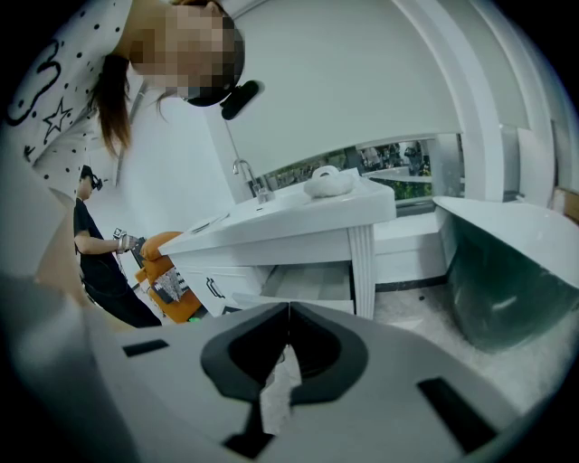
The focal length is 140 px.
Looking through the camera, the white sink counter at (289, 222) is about 24.4 centimetres away.
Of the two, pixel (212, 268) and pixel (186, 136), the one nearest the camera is pixel (212, 268).
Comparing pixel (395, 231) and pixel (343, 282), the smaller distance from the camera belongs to pixel (343, 282).
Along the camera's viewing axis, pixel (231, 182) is 87.8 centimetres out.
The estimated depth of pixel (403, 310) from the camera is 65.2 centimetres.
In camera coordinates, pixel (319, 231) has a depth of 23.2 centimetres.
